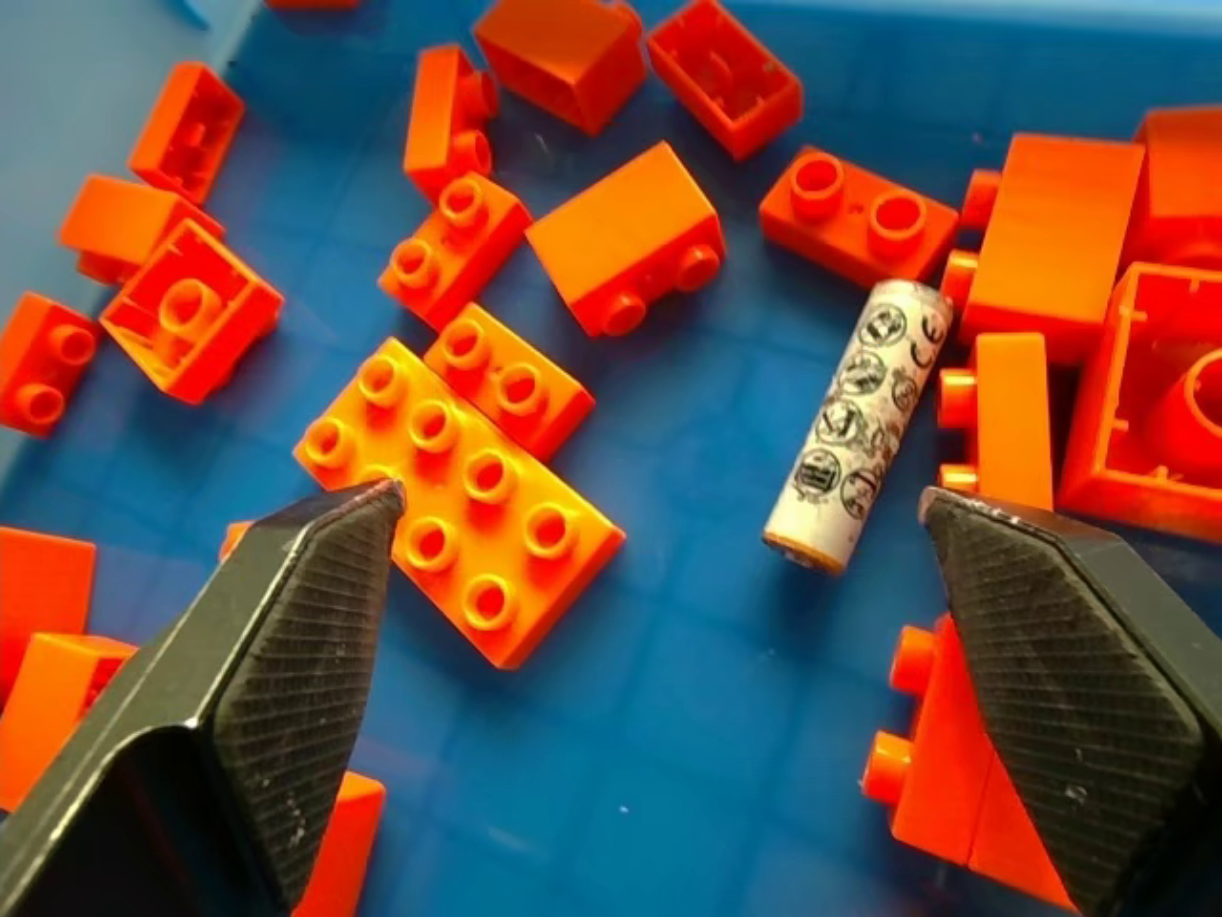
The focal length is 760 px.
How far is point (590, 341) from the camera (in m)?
0.150
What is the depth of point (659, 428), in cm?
13.9
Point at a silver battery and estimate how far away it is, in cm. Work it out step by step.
Location: (860, 423)
Opposite edges: (799, 560), (921, 286)
Size in the image = √((921 − 799)² + (560 − 286)²) = 300 px
True size ≈ 5.0 cm
Depth = focal length × true size / size in the image = 760 × 5.0 / 300 = 12.7 cm
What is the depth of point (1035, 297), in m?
0.115
